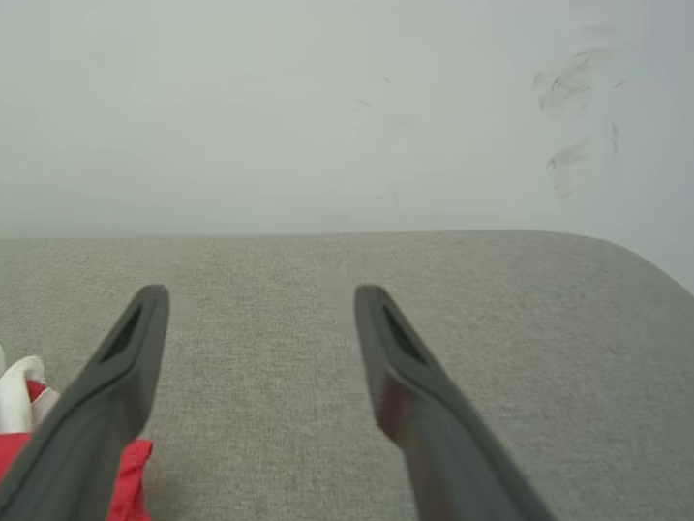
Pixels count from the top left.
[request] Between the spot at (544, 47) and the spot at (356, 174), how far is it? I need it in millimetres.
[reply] 244 mm
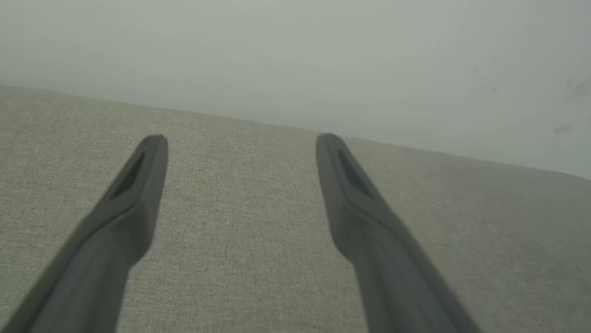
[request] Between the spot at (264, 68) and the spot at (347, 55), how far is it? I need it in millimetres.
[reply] 141 mm
